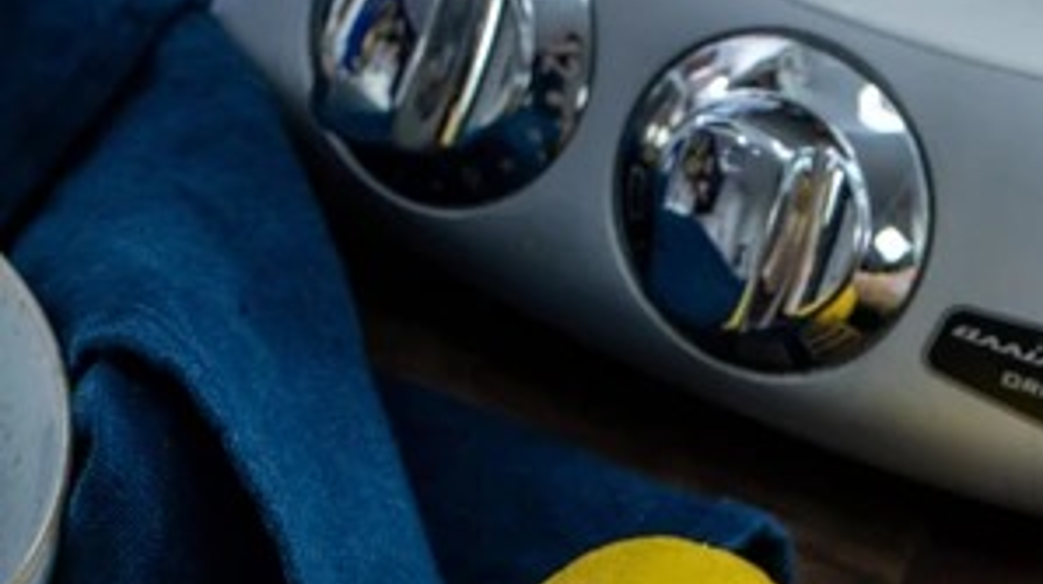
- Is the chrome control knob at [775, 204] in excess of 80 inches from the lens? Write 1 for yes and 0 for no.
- 0
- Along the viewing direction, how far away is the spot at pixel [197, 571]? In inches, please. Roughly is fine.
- 34 inches
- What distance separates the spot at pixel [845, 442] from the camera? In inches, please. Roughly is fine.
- 37 inches
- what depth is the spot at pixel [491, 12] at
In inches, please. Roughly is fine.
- 37 inches
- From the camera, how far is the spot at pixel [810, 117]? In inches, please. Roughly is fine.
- 36 inches
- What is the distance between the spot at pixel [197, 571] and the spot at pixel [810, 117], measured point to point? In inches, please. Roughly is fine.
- 5 inches
